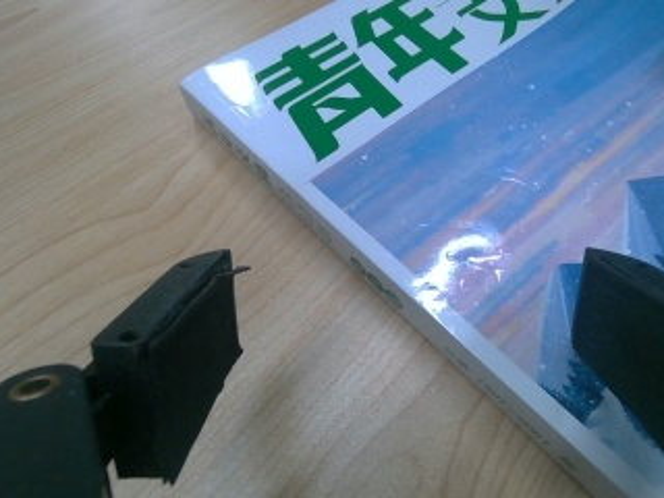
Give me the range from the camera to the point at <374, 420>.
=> Around 11.6 centimeters.
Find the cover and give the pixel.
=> <496, 177>
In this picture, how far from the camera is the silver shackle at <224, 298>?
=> I don't see any silver shackle in this image.
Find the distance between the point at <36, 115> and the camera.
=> Around 19.4 centimeters.
